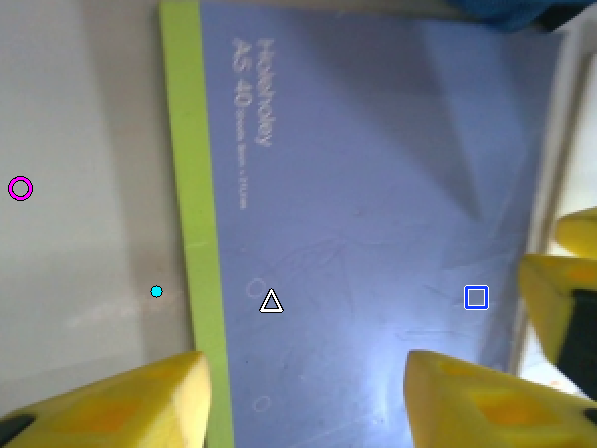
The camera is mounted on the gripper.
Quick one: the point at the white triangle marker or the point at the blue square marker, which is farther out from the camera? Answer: point at the blue square marker
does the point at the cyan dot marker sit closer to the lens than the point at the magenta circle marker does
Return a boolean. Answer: False
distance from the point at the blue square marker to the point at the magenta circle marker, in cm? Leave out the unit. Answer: 18.1
